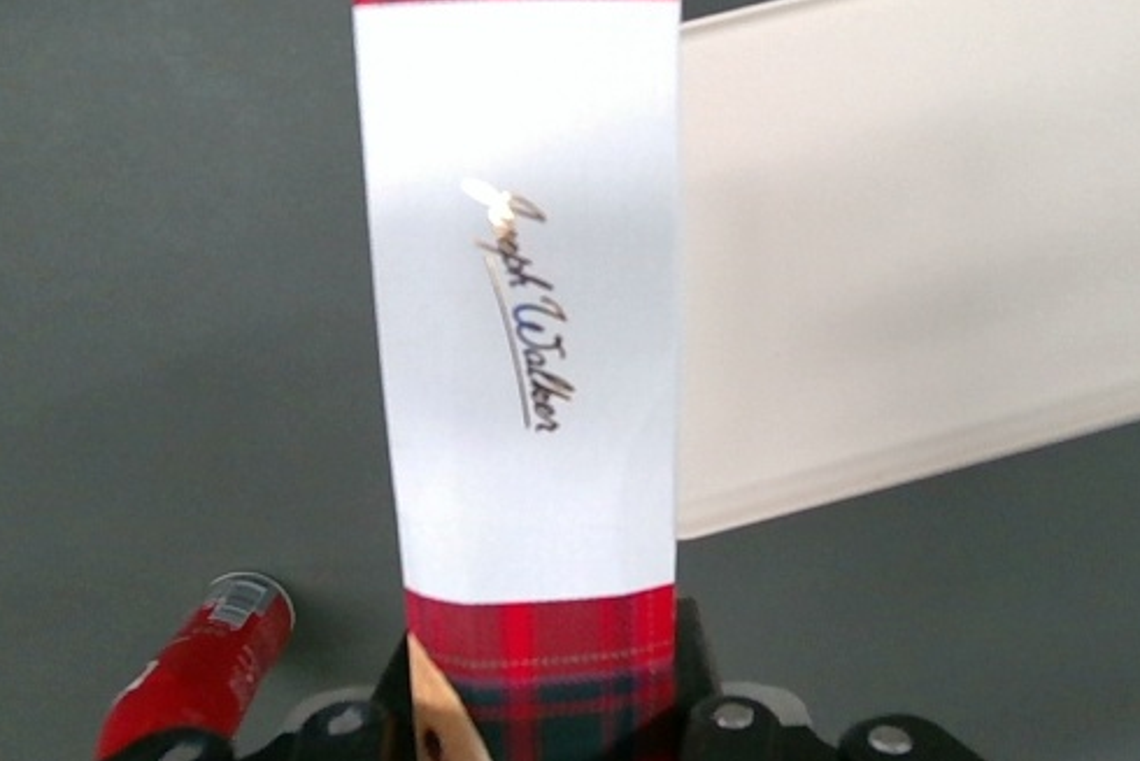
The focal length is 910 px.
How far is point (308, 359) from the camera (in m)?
0.47
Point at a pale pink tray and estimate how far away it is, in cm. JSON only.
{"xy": [962, 215], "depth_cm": 49.2}
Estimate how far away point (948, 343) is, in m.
0.51
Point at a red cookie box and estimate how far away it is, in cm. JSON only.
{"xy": [522, 331], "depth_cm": 11.0}
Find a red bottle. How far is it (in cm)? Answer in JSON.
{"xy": [198, 669], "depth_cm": 40.1}
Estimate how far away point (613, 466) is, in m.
0.11
